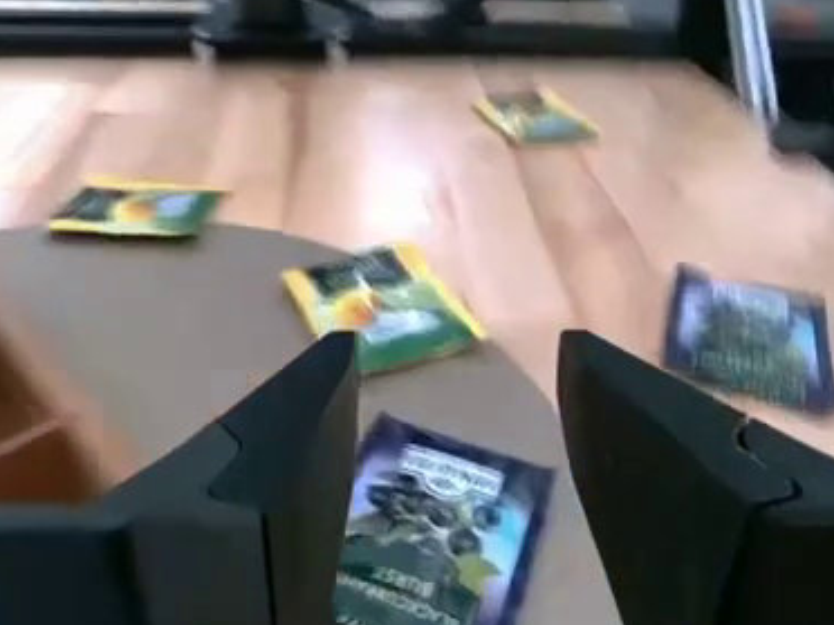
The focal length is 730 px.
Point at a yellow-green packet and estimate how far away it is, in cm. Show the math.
Pixel: (124, 209)
Endpoints: (67, 203), (212, 214)
Size in pixels = √((212 - 67)² + (214 - 203)²) = 145 px
Physical size ≈ 7.8 cm
Distance = focal length · physical size / size in pixels = 730 · 7.8 / 145 = 39.3 cm
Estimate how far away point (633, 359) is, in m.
0.09
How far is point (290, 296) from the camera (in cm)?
31.9
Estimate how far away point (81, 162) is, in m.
0.43
